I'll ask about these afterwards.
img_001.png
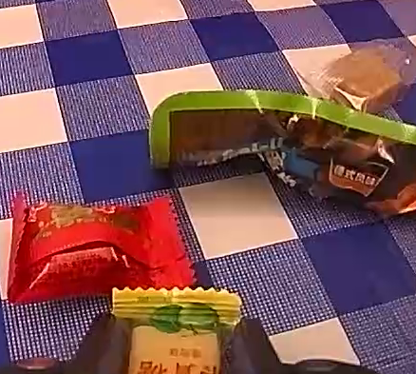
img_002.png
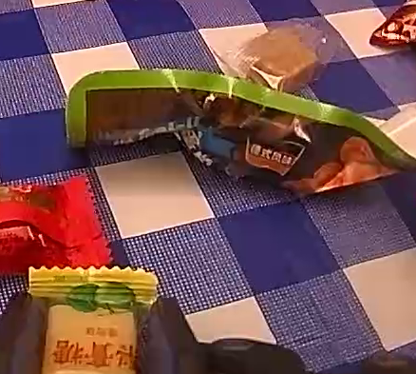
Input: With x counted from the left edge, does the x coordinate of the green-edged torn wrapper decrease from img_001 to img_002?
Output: yes
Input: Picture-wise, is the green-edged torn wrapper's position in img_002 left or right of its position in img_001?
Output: left
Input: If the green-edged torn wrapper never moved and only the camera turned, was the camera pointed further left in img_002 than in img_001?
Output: no
